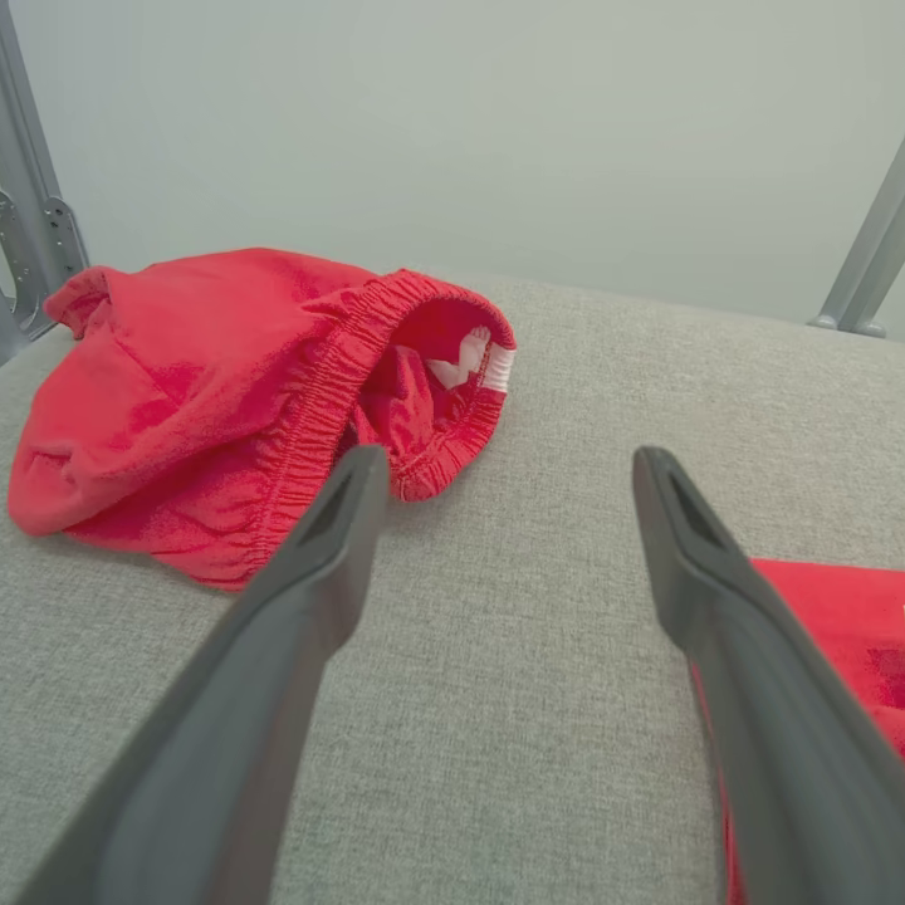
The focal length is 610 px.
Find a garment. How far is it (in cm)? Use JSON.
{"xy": [259, 356], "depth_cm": 20.4}
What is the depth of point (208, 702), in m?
0.066
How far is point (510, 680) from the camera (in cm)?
20.5
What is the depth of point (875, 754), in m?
0.057
